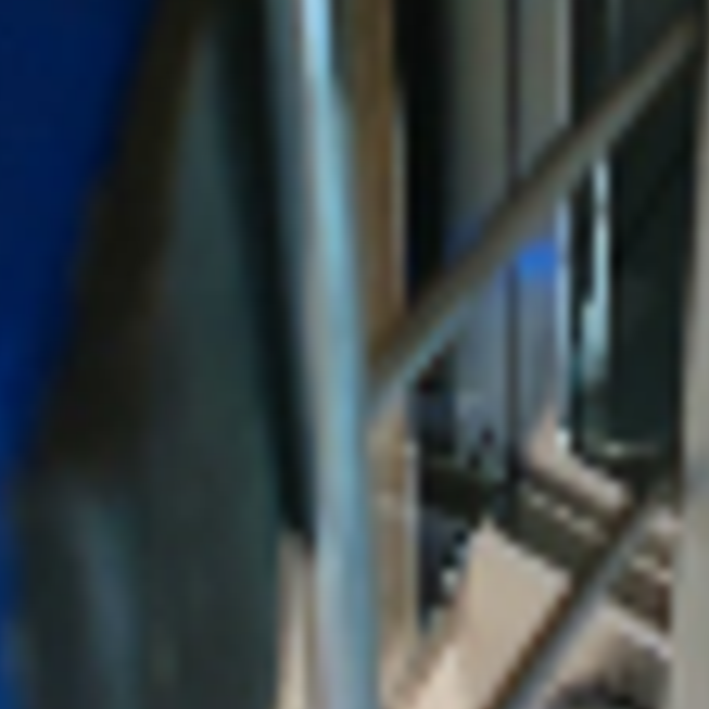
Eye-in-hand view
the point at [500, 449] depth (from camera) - 0.27m
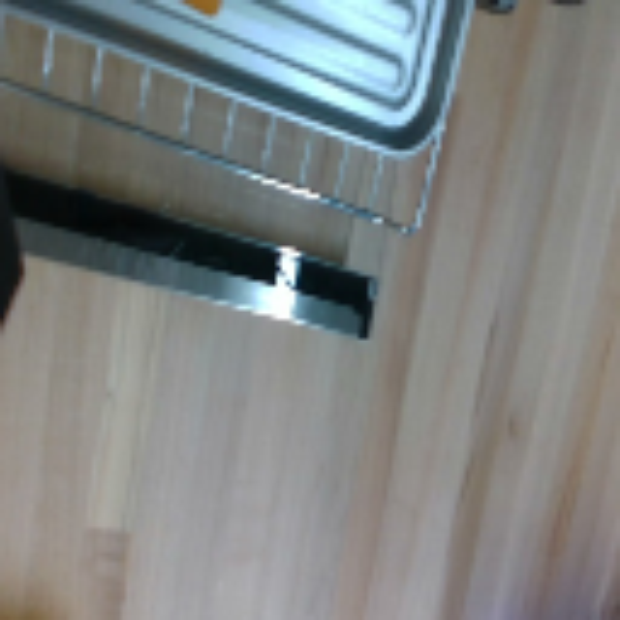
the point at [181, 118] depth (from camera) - 0.35m
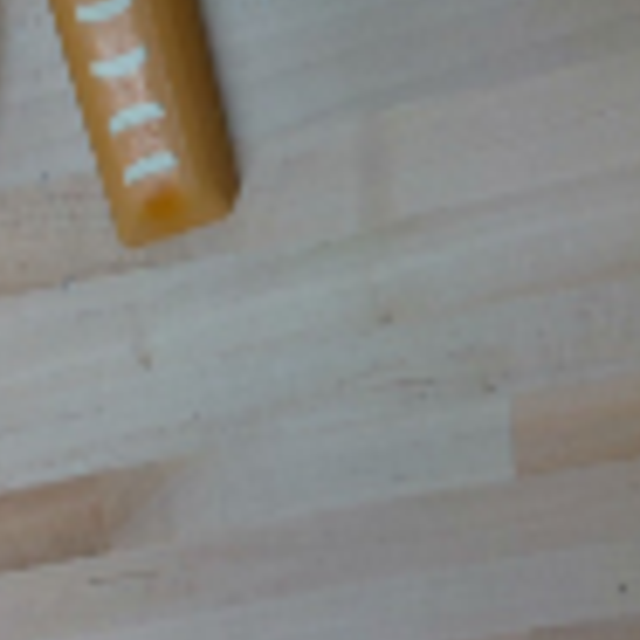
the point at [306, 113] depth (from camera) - 0.34m
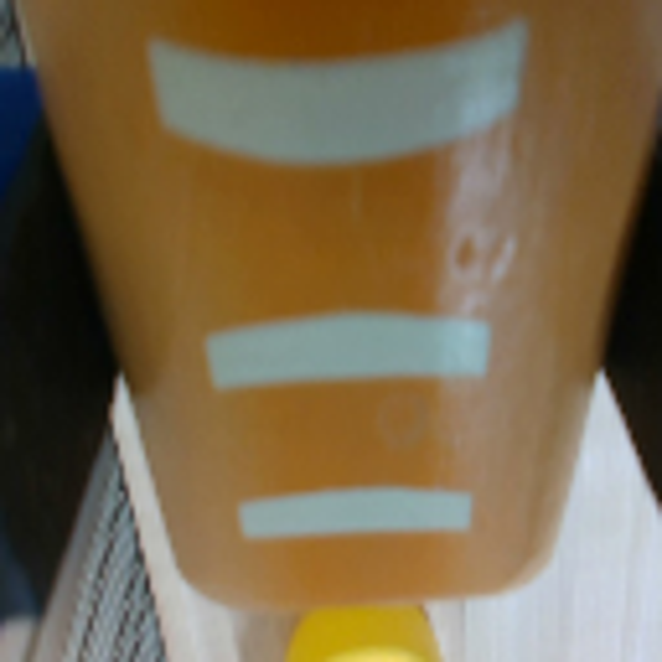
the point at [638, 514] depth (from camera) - 0.36m
